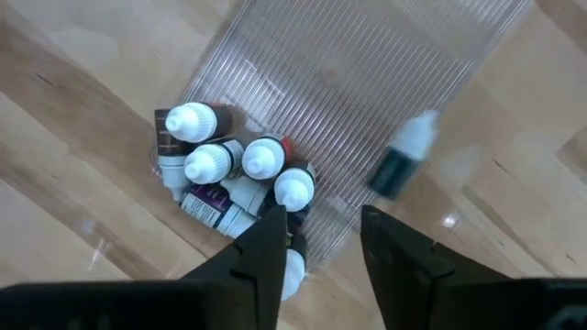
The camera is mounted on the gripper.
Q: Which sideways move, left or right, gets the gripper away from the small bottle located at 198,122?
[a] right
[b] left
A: [a] right
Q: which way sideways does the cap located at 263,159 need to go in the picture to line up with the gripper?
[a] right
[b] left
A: [a] right
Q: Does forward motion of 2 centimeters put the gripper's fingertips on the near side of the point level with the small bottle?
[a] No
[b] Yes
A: [b] Yes
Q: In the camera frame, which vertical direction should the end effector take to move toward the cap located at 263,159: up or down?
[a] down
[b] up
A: [b] up
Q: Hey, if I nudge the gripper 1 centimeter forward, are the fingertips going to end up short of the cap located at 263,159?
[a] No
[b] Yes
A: [b] Yes
